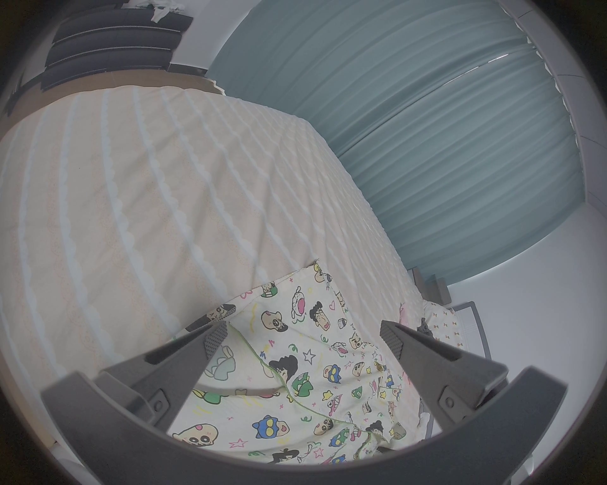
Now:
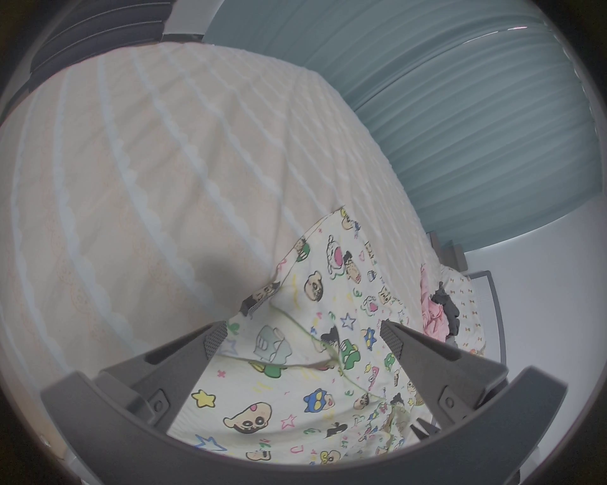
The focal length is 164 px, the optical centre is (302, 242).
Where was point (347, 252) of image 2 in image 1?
[318, 302]
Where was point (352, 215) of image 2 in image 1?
[324, 268]
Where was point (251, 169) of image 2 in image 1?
[232, 233]
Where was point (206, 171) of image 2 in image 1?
[193, 237]
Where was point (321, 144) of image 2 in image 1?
[300, 199]
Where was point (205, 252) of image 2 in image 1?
[190, 309]
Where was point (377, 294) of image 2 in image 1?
[347, 340]
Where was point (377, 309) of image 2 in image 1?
[347, 353]
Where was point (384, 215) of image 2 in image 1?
[360, 262]
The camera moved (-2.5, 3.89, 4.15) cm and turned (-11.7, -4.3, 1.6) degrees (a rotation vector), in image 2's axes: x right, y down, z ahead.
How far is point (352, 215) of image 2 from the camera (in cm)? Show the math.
In image 1: (324, 268)
Lens distortion: small
With the camera's turn undone = (324, 268) rotated by (11.7, 4.3, -1.6) degrees = (337, 234)
Parallax in y = 234 - 215 = 19 px
Pixels from centre = 234 - 242 = -8 px
Depth = (focal length · move down - pixels from centre · move ahead) / parallax = (164 · 3.89 - (-8) · 4.15) / 19 = (637.96 - (-33.2)) / 19 = 671.16 / 19 = 35.3 cm
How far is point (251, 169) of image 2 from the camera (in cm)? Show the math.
In image 1: (232, 233)
Lens distortion: too large to triangulate
Depth ≈ 21.2 cm
